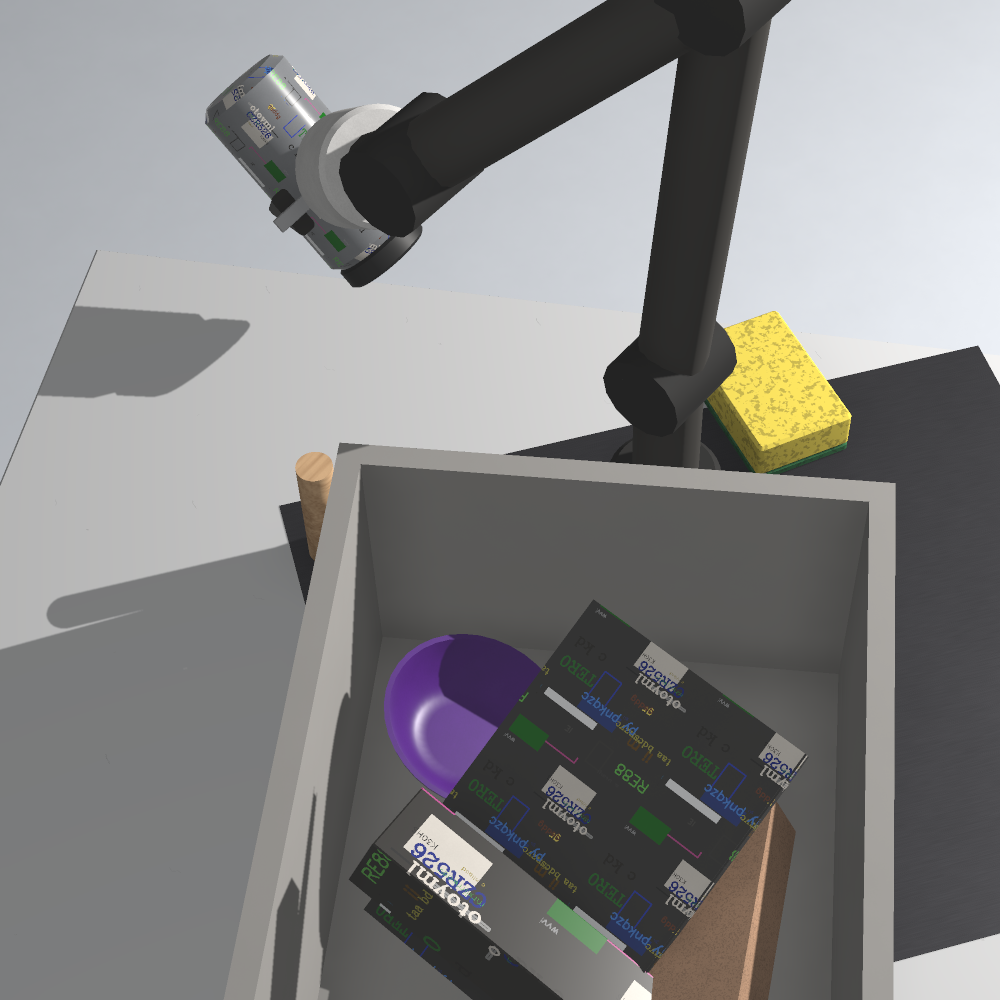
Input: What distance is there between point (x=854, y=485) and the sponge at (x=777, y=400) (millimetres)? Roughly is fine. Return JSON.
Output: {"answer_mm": 223}
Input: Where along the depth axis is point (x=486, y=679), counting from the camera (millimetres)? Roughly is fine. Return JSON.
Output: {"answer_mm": 1179}
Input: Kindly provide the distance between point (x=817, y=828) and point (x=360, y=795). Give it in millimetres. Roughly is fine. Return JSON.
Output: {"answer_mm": 259}
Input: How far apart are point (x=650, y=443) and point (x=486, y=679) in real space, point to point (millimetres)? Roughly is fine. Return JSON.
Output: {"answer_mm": 187}
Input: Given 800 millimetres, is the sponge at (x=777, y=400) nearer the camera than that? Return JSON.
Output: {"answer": false}
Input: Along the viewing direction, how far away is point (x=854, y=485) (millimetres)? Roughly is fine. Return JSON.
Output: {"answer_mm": 1136}
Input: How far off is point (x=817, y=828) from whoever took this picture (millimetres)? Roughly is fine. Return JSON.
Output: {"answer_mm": 1199}
